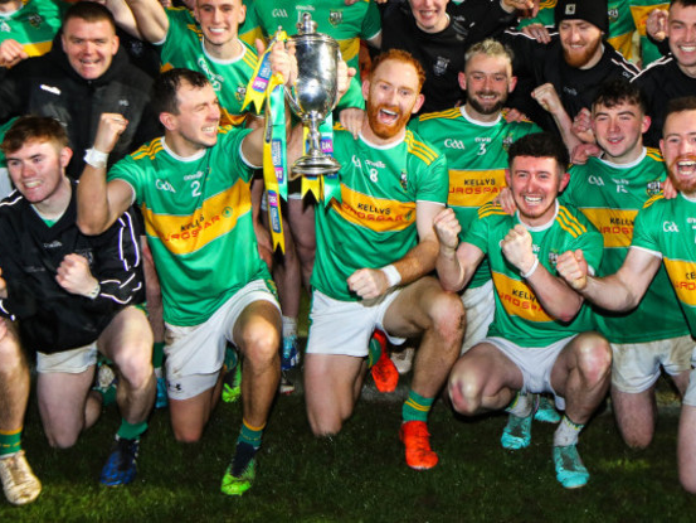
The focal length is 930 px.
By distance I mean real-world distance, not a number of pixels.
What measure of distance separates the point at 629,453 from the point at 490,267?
140cm

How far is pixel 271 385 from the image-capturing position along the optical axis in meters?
5.26

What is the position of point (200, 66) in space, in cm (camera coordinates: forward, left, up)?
(629, 99, 132)

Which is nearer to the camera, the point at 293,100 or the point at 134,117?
the point at 293,100

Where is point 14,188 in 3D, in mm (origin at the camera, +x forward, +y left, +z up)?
(6274, 2233, 489)

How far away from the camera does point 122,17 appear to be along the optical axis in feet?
20.7

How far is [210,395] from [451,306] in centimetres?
163

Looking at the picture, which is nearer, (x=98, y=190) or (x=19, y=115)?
(x=98, y=190)

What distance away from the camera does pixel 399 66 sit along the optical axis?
18.5ft

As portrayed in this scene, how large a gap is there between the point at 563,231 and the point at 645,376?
1.06 meters

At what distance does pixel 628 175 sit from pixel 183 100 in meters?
2.72

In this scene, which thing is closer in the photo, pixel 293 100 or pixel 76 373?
pixel 293 100

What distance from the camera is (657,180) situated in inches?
219

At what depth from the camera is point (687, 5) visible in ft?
19.3

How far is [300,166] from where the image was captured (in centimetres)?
471

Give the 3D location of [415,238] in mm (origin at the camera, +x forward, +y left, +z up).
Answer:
(6069, -445, 148)

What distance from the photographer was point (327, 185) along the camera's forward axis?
5262mm

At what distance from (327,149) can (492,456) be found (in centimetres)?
207

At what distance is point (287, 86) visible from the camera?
4.67 metres

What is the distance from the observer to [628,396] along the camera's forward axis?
5.65 meters

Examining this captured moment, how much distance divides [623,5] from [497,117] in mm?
1820
